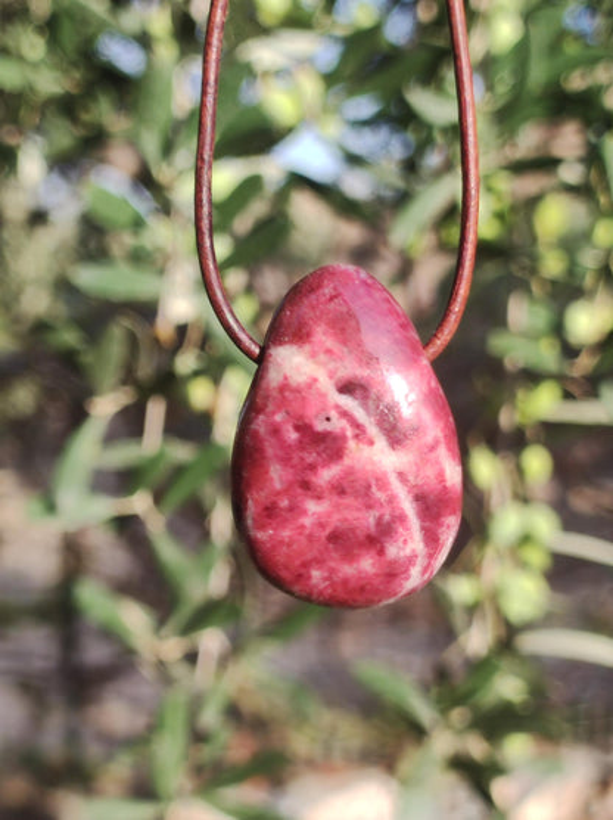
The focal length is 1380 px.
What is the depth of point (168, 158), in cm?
18.9
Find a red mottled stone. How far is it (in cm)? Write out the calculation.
Pixel: (345, 449)
Edge pixels: (336, 266), (354, 605)
Size in pixels = sqrt((354 - 336)^2 + (605 - 266)^2) = 339 px
Actual size: about 3.2 cm
Distance = focal length * actual size / size in pixels = 1380 * 3.2 / 339 = 13.0 cm
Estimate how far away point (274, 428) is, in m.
0.130
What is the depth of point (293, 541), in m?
0.130
